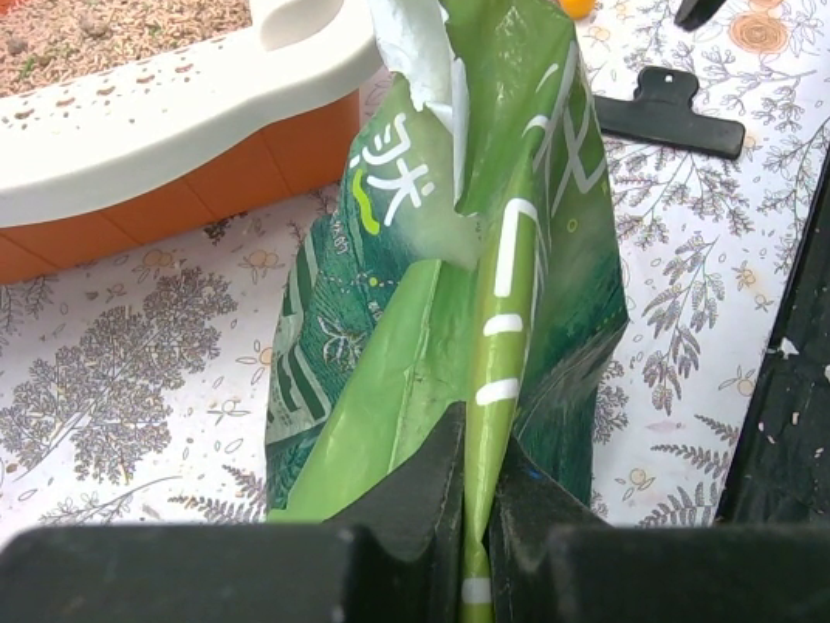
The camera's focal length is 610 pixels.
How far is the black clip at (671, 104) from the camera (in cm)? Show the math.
Actual span: about 4.6 cm
Endpoints: (664, 144), (678, 71)
Span in the image = sqrt((678 - 664)^2 + (144 - 71)^2) = 74 px
Distance from the camera = focal length * actual span / span in the image = 610 * 4.6 / 74 = 37.9 cm
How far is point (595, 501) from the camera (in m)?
0.281
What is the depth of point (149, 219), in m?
0.311
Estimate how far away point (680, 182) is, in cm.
35.4
